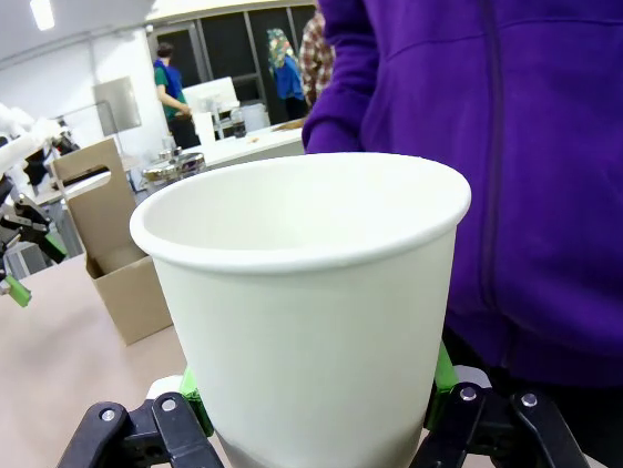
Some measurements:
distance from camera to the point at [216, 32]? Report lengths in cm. 567.1 centimeters from the camera.
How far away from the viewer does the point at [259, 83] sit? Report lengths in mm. Looks like 6164 millimeters.
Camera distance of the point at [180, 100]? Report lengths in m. About 4.128 meters from the camera.
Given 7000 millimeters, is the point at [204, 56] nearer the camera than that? Yes
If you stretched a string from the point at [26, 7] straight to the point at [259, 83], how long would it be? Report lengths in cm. approx 388.9 centimeters
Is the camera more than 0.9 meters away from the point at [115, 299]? No
